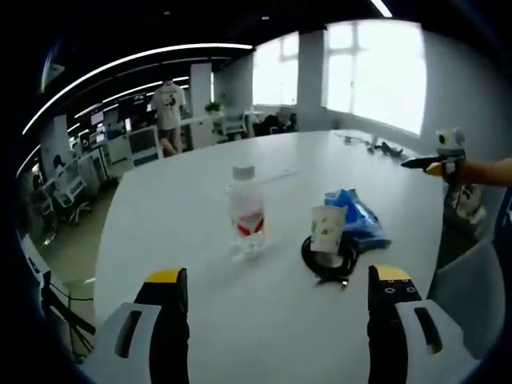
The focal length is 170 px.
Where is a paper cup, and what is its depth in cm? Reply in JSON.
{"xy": [328, 224], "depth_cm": 28.5}
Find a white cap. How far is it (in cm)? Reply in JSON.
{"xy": [242, 174], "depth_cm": 23.4}
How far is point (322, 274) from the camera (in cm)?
26.6
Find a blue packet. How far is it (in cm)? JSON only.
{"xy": [363, 226], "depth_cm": 32.4}
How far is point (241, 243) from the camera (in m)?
0.29
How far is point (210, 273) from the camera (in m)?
0.28
